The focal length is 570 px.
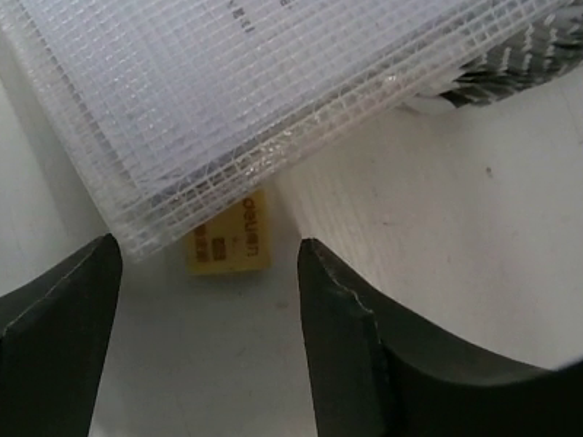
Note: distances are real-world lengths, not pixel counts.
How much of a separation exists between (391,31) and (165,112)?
0.054m

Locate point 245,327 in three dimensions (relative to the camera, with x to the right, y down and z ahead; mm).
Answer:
(-13, 29, 155)

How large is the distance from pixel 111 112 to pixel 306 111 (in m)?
0.044

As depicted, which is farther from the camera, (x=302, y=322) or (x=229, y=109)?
(x=302, y=322)

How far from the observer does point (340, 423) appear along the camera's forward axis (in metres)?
0.099

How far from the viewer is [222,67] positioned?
0.412 ft

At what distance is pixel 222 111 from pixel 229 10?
24mm

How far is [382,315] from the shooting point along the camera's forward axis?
98 mm

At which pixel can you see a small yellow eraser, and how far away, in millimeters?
(229, 241), 143 millimeters

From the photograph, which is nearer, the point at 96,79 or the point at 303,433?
the point at 96,79

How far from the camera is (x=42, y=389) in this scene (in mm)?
90

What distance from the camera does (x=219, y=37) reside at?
127 mm

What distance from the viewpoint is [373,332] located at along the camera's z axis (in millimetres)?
88

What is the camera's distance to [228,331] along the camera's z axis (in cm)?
15.4

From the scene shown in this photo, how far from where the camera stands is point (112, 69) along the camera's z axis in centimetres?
12.4

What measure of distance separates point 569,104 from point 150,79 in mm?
119

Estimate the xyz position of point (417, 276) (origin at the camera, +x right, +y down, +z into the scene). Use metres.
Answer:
(0.034, 0.016, 0.162)

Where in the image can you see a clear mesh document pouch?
[247,6]
